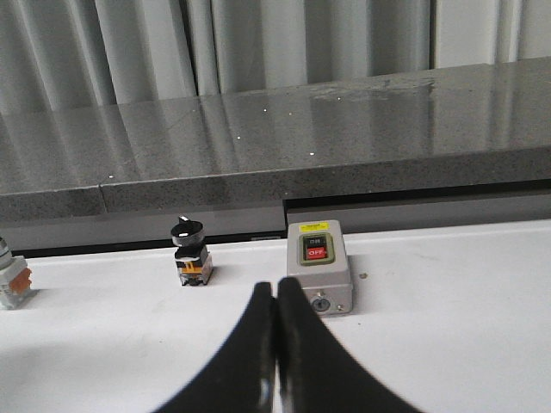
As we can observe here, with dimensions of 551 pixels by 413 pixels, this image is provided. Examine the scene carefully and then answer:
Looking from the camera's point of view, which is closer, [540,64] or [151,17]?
[540,64]

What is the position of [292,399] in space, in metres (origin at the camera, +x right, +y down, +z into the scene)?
(0.003, 0.034, 0.070)

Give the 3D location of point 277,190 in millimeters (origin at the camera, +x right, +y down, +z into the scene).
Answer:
(6, -7, 511)

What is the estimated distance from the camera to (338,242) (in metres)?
0.417

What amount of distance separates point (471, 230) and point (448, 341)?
199mm

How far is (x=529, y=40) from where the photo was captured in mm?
1020

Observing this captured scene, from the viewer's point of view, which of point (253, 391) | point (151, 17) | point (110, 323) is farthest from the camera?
point (151, 17)

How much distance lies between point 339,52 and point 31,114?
836 mm

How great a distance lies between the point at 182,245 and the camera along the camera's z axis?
1.482 ft

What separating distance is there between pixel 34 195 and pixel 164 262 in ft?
0.601

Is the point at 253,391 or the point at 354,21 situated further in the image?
the point at 354,21

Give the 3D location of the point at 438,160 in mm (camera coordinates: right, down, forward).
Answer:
(187, -41, 481)

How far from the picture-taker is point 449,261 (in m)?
0.452

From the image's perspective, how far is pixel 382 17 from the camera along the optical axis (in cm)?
105.3

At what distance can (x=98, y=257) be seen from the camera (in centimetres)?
55.8

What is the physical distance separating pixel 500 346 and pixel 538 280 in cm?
10.7

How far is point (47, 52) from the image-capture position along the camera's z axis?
112.6 cm

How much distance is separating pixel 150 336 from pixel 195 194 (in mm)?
180

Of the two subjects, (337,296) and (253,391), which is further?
(337,296)

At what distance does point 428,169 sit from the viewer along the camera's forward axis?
486 mm

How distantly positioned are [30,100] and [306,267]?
1132 millimetres

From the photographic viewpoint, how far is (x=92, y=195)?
1.728 ft

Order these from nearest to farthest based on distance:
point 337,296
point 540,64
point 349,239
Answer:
point 337,296 < point 349,239 < point 540,64
